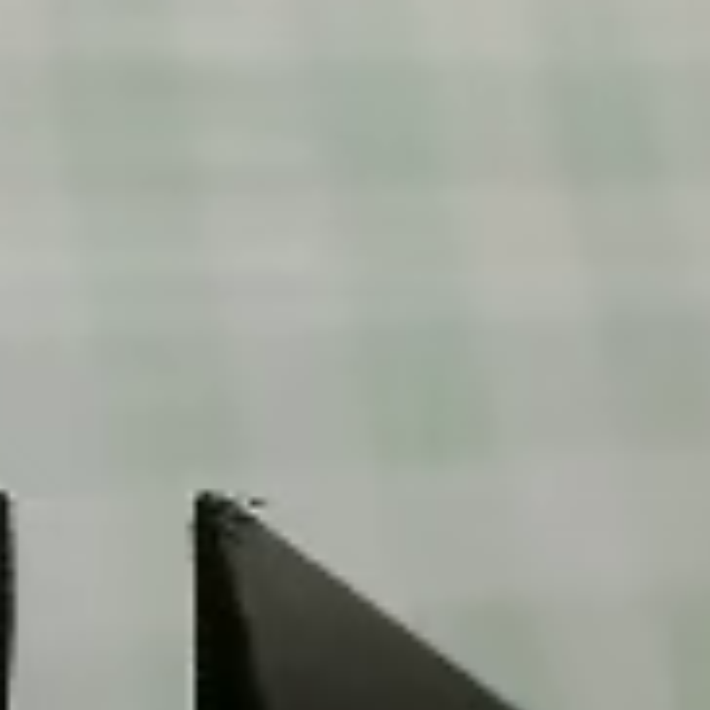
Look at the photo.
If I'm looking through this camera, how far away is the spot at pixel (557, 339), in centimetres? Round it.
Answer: 55 centimetres
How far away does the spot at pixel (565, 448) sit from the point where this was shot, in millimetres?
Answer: 537 millimetres
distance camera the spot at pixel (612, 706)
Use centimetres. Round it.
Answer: 52 centimetres
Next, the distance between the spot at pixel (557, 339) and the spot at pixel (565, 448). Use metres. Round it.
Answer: 0.03 metres
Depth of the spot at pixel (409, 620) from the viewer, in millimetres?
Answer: 501 millimetres
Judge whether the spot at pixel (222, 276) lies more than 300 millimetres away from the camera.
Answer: yes
